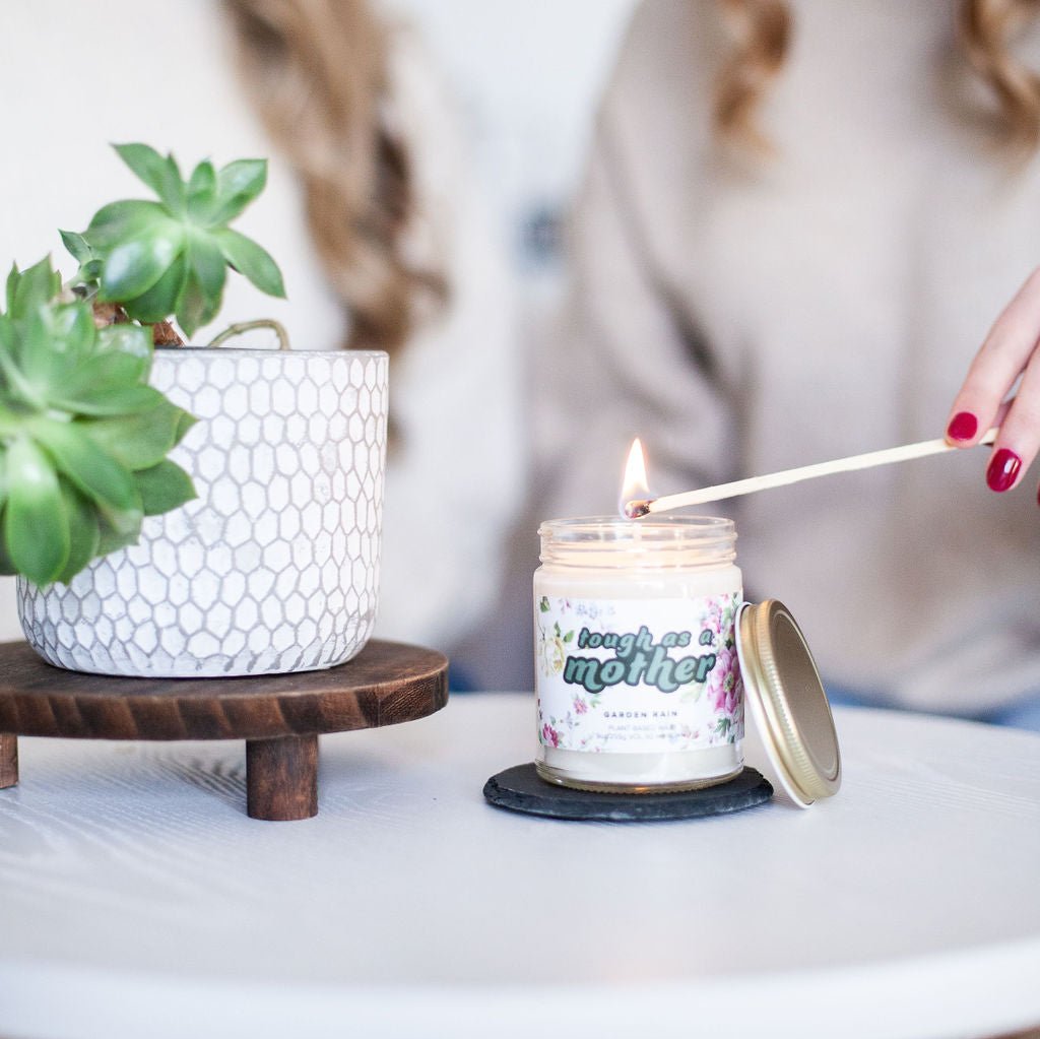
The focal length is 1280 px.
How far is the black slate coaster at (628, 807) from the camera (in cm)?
54.7
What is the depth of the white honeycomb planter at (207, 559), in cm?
54.8
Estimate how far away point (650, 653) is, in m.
0.549
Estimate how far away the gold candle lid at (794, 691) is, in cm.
54.8
